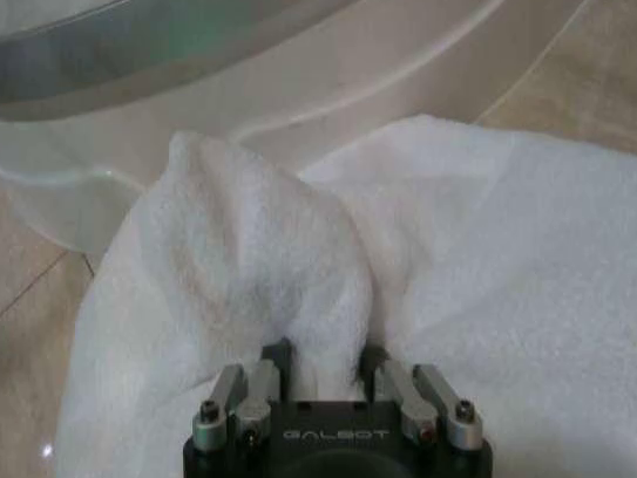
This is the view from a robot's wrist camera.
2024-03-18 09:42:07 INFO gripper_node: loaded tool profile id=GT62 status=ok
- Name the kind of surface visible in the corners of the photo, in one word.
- Floor
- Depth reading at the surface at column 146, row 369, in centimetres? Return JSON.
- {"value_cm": 20.1}
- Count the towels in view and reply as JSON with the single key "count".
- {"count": 1}
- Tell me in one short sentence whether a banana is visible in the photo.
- No, there is no banana visible.
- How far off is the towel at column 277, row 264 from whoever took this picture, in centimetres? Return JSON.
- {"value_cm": 20.5}
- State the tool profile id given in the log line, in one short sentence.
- The tool profile id is GT62.
